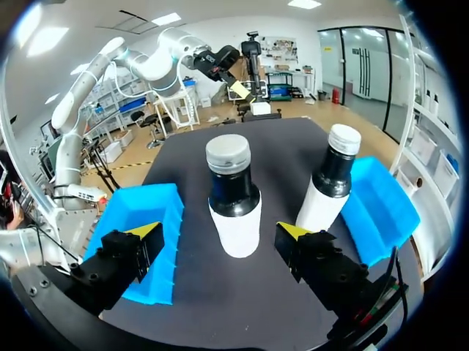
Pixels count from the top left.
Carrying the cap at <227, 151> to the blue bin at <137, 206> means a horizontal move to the left in the frame.
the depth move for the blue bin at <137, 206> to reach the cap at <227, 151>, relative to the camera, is closer
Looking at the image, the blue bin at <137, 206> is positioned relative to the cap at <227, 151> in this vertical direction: down.
